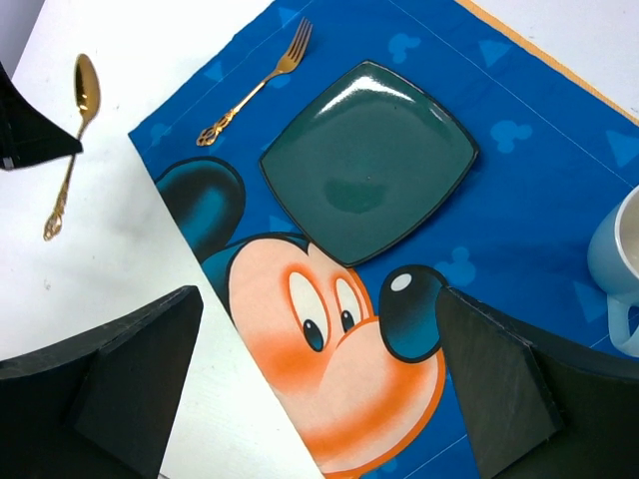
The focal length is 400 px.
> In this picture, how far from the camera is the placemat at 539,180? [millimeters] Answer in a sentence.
The range from the camera to the placemat at 539,180 is 351 mm.
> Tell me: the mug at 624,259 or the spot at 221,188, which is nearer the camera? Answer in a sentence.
For the mug at 624,259 versus the spot at 221,188, closer to the camera is the mug at 624,259.
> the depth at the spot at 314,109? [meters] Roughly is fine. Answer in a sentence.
The camera is separated from the spot at 314,109 by 0.44 m.
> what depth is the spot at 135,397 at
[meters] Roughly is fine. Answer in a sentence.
The distance from the camera to the spot at 135,397 is 0.10 m.
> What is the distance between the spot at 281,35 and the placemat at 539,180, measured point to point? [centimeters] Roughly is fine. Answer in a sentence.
Between the spot at 281,35 and the placemat at 539,180, the distance is 35 cm.
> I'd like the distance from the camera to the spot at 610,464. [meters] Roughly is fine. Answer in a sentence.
Relative to the camera, the spot at 610,464 sits at a depth of 0.06 m.
